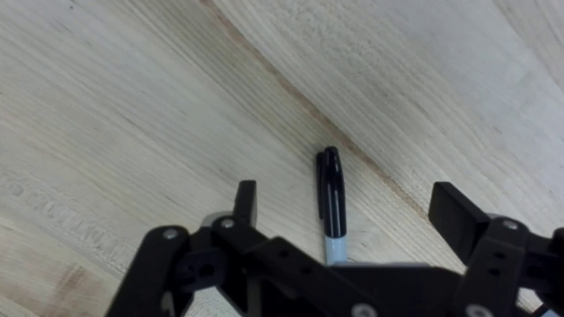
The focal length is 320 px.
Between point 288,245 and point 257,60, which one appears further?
point 257,60

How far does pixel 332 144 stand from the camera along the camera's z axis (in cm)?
17.6

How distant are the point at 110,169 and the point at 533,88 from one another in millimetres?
232

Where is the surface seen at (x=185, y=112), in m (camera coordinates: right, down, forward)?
(-0.051, -0.024, 0.166)

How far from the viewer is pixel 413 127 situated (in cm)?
17.8

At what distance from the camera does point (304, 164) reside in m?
0.178

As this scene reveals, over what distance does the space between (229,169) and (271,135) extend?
0.029 m

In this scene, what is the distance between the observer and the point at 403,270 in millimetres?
95

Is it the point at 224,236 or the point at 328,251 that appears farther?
the point at 328,251

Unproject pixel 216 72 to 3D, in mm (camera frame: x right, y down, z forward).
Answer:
(-34, -44, 162)

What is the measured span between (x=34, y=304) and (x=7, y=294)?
15mm

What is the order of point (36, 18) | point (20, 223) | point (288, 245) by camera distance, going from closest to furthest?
1. point (288, 245)
2. point (36, 18)
3. point (20, 223)

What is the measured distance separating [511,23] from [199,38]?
0.160 m

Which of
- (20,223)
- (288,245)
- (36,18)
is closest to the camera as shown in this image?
(288,245)

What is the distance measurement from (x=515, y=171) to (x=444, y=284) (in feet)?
0.455

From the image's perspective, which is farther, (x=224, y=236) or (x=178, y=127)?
(x=178, y=127)

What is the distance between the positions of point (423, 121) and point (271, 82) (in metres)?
0.086

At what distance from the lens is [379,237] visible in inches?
7.60

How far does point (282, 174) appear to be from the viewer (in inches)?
7.02

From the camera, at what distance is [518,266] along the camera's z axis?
0.088 metres

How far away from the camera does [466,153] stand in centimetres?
18.4

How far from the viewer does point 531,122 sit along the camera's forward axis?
0.599ft

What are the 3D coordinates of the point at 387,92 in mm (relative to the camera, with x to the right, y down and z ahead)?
(55, -36, 172)
